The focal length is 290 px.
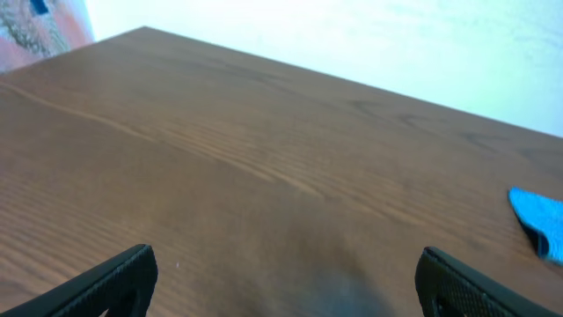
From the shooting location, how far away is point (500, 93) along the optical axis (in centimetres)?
55.2

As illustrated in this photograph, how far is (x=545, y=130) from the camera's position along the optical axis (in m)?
0.568

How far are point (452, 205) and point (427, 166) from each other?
2.83 inches

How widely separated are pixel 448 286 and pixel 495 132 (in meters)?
0.560

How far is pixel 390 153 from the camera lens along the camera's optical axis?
1.363 ft

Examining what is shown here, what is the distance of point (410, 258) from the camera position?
11.09 inches

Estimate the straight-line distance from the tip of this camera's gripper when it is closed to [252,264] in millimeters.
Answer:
172

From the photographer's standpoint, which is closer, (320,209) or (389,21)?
(320,209)

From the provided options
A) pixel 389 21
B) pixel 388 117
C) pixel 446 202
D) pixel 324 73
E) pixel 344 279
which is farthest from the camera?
pixel 324 73

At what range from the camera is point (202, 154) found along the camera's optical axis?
0.356 metres

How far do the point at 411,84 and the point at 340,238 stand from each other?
0.435m

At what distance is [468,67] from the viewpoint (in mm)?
544

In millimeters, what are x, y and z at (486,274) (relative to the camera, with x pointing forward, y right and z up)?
(280, 201, -114)

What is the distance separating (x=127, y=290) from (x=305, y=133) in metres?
0.359

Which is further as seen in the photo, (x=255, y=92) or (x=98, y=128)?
(x=255, y=92)

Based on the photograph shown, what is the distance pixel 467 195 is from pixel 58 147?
506 millimetres

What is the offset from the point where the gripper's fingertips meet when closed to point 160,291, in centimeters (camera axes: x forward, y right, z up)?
(13.0, -9.7, -7.1)

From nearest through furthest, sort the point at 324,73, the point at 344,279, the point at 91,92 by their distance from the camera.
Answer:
1. the point at 344,279
2. the point at 91,92
3. the point at 324,73

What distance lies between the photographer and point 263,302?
230mm

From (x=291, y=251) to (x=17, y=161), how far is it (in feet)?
1.014

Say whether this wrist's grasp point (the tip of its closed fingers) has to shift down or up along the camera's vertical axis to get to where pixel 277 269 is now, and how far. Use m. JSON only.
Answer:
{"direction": "down", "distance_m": 0.065}

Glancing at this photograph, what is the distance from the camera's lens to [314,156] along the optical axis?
385 millimetres

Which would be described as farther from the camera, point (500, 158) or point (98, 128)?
point (500, 158)

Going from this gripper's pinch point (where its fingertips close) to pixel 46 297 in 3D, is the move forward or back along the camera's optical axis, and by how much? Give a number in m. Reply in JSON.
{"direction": "back", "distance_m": 0.035}

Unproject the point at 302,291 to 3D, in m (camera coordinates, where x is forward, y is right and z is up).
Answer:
(0.242, 0.015, -0.112)

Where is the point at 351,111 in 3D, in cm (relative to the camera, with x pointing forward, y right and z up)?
(49.5, 11.6, 8.2)

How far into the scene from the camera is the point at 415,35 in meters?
0.541
